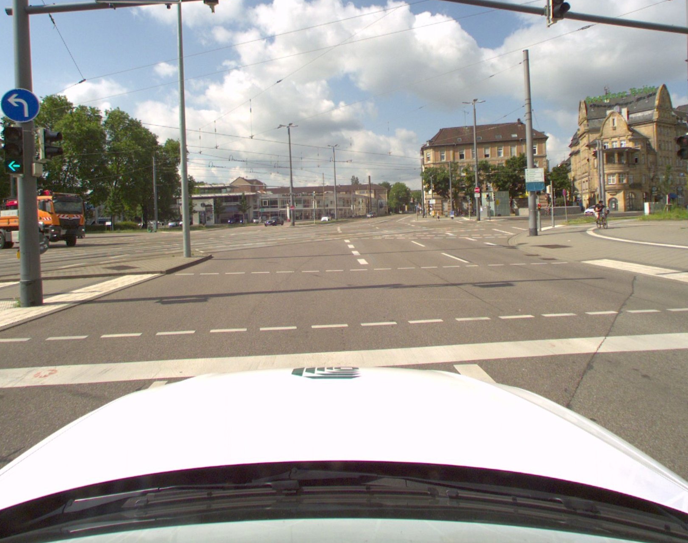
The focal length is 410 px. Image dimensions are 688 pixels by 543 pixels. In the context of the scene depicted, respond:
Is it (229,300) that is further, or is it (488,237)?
(488,237)

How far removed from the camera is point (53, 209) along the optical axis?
2451 centimetres

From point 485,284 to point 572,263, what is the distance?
5.37 m

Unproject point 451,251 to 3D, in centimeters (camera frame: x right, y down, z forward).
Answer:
(430, -87, 1704)

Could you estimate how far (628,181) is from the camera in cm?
8108

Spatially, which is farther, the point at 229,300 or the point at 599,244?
the point at 599,244

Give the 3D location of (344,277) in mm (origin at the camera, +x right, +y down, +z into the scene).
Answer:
(-13, 112, 10528)

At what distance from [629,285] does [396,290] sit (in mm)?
4838

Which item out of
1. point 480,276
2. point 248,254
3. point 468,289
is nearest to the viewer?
point 468,289

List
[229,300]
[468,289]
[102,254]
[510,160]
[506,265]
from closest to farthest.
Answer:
1. [229,300]
2. [468,289]
3. [506,265]
4. [102,254]
5. [510,160]

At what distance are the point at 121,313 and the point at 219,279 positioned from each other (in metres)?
3.54

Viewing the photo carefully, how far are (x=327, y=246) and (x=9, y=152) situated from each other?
190 ft

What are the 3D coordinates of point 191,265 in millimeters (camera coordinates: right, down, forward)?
(-4892, -199, 12929)

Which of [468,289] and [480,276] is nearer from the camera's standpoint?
[468,289]

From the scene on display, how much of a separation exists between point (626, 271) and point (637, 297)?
381 cm

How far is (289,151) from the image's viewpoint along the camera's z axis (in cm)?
5409

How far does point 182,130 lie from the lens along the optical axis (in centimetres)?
1386

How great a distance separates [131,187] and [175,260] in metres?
60.0

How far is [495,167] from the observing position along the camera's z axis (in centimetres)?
7898

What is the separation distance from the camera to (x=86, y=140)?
169 ft

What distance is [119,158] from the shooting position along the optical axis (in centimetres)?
6231

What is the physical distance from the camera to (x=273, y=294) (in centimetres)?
815

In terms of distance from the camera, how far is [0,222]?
2584cm
